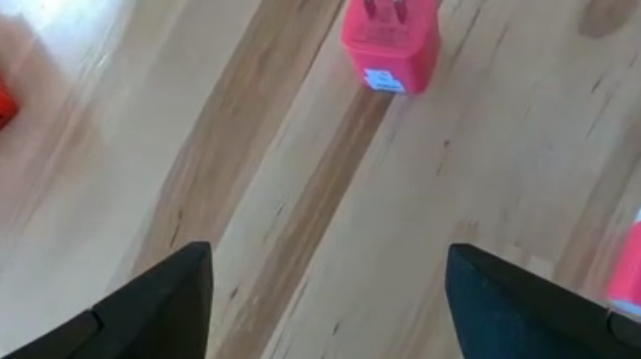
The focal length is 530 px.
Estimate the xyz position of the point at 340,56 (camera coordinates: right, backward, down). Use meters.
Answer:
(0.009, -0.257, -0.059)

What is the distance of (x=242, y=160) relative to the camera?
256 millimetres

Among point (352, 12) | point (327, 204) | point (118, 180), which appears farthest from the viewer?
point (118, 180)

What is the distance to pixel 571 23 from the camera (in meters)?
0.232

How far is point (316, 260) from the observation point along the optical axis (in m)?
0.234

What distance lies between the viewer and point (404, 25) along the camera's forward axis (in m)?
0.210

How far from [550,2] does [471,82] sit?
48 millimetres

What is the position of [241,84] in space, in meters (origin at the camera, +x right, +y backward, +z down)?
(-0.041, -0.268, -0.049)

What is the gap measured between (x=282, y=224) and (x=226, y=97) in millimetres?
74

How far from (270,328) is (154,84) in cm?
14.5

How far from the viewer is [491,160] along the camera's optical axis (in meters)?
0.226

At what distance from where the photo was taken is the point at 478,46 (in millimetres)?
240

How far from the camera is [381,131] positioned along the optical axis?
0.242 m

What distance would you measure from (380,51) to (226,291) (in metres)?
0.125

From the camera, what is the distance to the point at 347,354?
22.0cm

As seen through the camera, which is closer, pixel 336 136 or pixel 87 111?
pixel 336 136

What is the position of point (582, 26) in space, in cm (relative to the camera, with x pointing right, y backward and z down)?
(10.9, -23.0, -6.4)

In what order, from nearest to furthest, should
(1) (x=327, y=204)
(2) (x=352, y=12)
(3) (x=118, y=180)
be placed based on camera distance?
(2) (x=352, y=12)
(1) (x=327, y=204)
(3) (x=118, y=180)

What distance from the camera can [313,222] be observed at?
0.784 feet

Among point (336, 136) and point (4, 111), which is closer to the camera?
point (336, 136)

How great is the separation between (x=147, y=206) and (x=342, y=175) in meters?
0.101

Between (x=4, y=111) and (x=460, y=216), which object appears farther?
(x=4, y=111)

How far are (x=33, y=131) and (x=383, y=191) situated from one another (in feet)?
0.681
